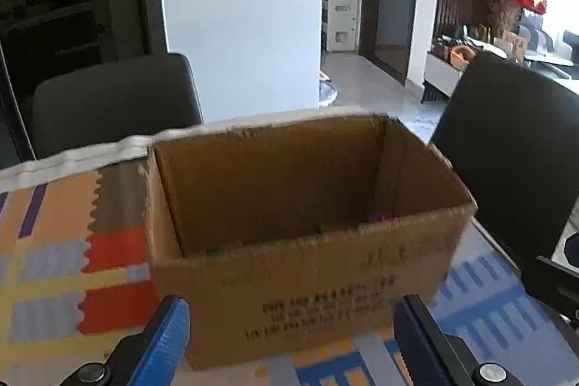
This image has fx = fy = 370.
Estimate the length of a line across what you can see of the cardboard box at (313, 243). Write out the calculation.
True span ≈ 19.8 cm
Edge pixels: (294, 122), (330, 341)
Span in the image = √((330 − 294)² + (341 − 122)²) = 222 px
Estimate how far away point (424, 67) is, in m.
2.349
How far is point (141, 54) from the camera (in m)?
1.289
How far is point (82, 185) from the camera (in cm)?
51.4
